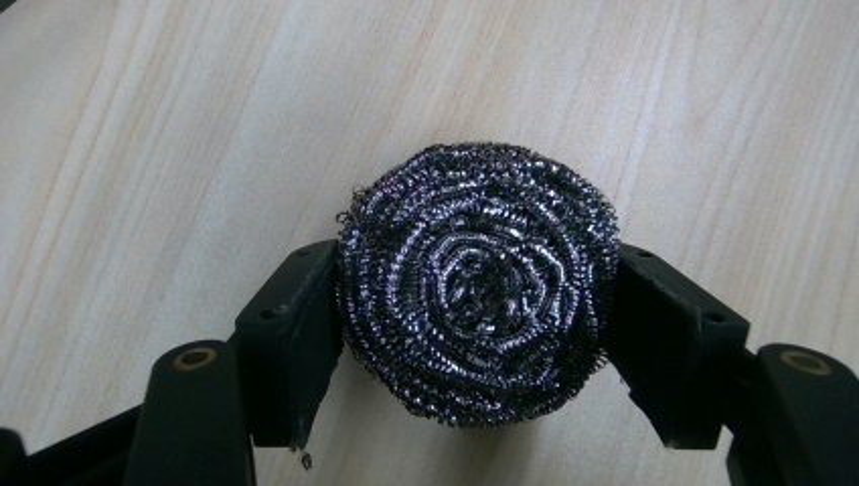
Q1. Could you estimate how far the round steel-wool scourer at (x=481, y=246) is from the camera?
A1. 8.1 cm

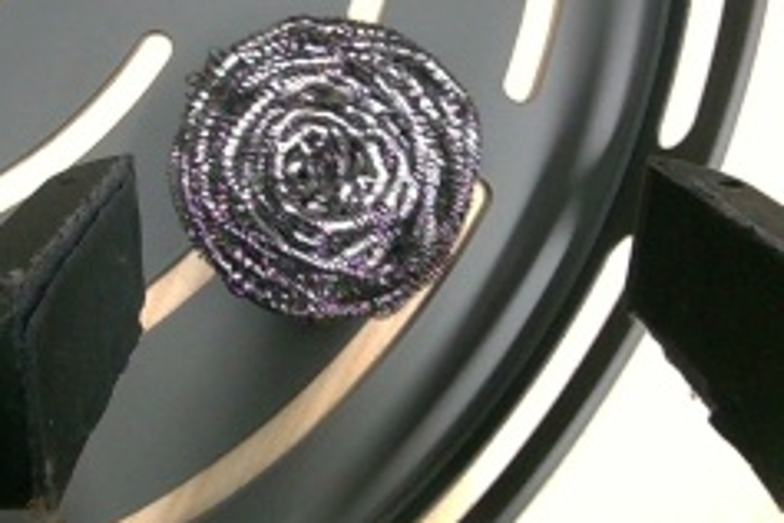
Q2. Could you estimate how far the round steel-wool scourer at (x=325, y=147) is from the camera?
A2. 12.7 cm

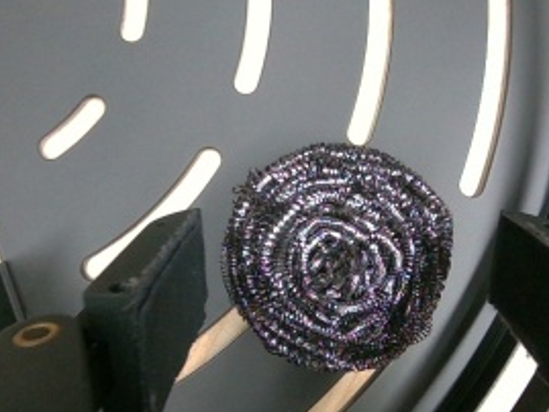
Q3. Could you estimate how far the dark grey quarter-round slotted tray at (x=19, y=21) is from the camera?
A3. 14.4 cm

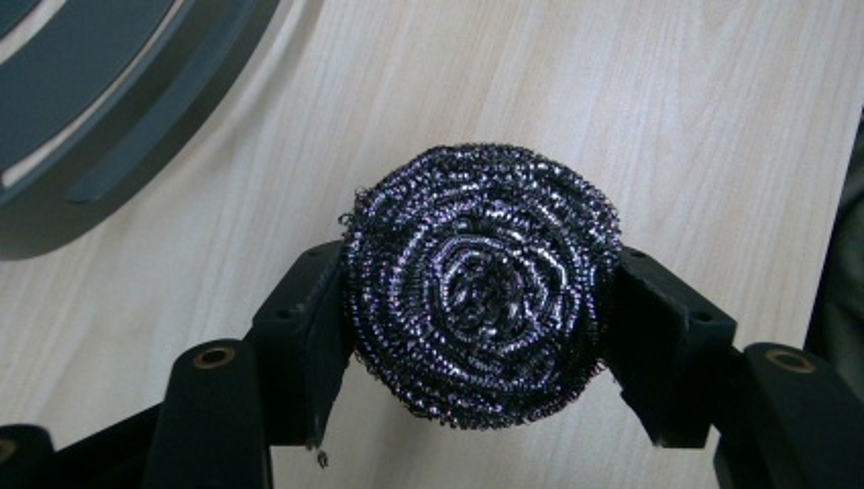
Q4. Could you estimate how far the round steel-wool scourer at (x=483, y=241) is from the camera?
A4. 8.3 cm

